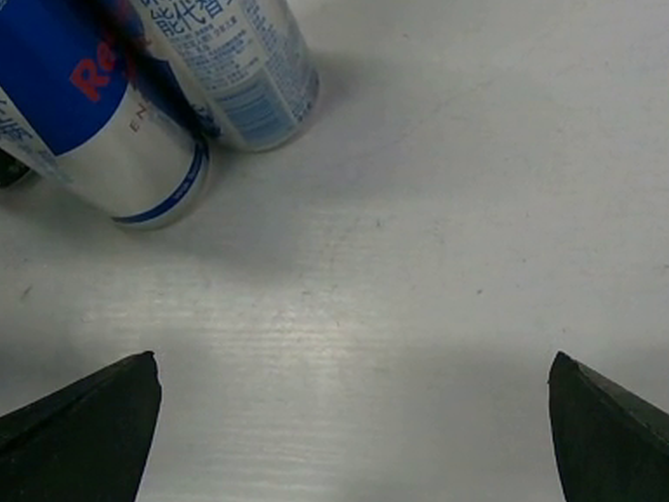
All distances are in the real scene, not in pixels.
[request] Say how far the spot at <150, 297> is from the spot at <576, 179>.
[reply] Approx. 16.5 cm.
[request] i need the depth for the spot at <543, 106>
[reply] Approx. 25.3 cm.
[request] Check whether the distance from the camera to the spot at <150, 297> is below 40 cm. Answer yes or no.
[reply] Yes.
